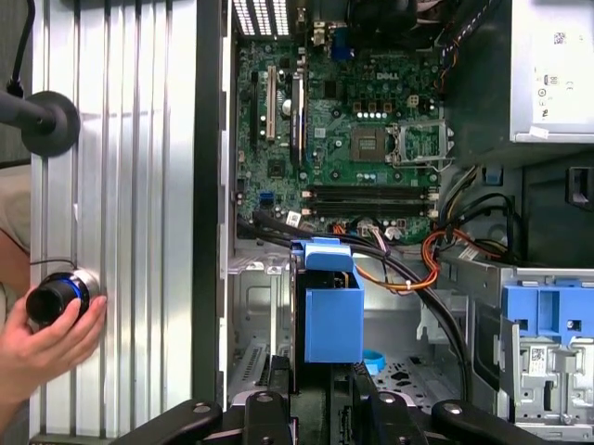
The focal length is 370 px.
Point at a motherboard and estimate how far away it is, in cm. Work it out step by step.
Pixel: (353, 139)
Edge pixels: (333, 226), (345, 58)
Size in pixels = √((345 − 333)² + (226 − 58)²) = 168 px
Real size ≈ 20.5 cm
Distance from the camera = focal length × real size ÷ size in pixels = 370 × 20.5 ÷ 168 = 45.1 cm
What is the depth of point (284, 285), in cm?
45.2
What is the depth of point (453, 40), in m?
0.415
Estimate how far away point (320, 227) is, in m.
0.438
